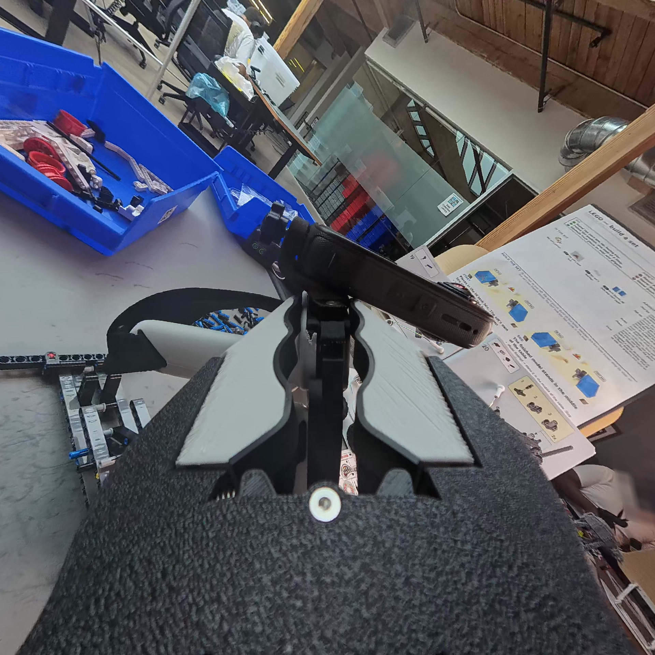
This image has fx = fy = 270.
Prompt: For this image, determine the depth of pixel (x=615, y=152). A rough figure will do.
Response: 1.95 meters

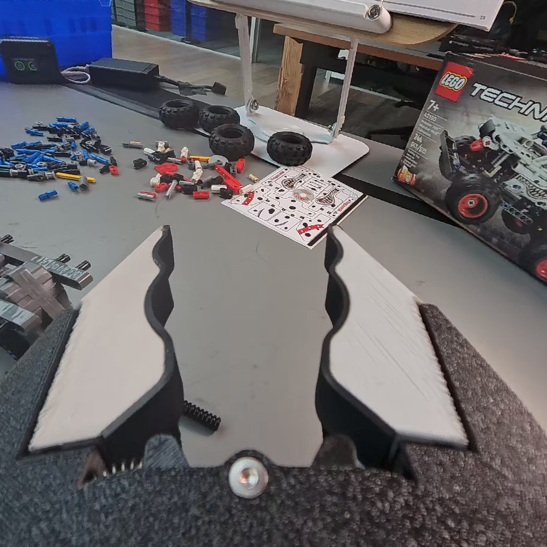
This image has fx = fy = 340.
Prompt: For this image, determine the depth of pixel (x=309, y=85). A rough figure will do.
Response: 1.94 meters

